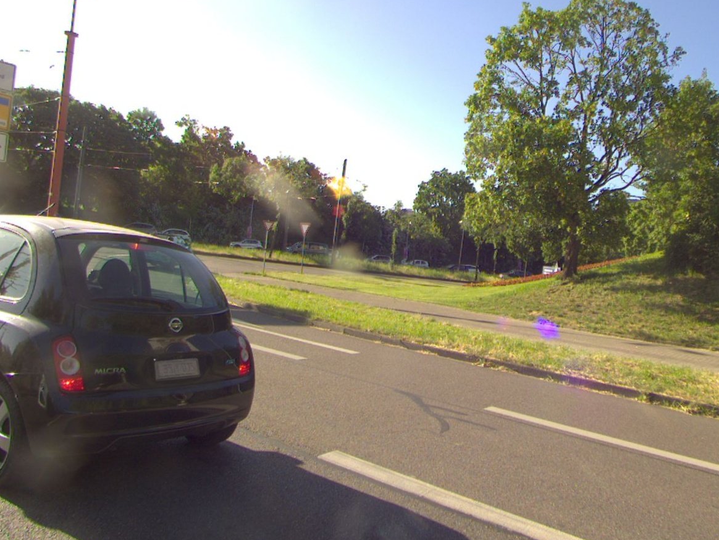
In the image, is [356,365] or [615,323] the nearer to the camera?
[356,365]

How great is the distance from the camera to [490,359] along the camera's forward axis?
1047 centimetres

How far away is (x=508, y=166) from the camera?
19731mm

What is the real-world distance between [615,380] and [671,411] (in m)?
1.19

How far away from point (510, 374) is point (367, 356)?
7.82ft

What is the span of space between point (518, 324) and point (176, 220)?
2454 inches

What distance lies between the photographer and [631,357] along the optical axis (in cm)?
1196

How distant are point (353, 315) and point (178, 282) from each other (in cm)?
1068

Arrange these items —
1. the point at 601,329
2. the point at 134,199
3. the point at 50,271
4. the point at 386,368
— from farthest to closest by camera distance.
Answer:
the point at 134,199
the point at 601,329
the point at 386,368
the point at 50,271

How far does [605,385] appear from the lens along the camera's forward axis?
30.3 feet

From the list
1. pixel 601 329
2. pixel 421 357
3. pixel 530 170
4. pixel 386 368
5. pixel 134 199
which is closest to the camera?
pixel 386 368

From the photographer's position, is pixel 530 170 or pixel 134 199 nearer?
pixel 530 170

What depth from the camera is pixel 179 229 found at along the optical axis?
74.6 m

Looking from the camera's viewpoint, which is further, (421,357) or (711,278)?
(711,278)

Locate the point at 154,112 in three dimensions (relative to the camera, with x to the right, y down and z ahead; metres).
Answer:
(-24.63, -18.35, 76.75)

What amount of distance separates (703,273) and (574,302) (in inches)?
179

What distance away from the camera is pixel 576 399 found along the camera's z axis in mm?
8464

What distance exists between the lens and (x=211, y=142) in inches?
2997

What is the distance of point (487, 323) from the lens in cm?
1753

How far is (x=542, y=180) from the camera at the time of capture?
2198cm

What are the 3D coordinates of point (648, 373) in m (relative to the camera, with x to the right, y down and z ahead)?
(4.95, 1.71, 10.04)

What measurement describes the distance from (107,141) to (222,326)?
2702 inches

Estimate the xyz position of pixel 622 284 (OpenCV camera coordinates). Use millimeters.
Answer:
(9526, 517, 21253)
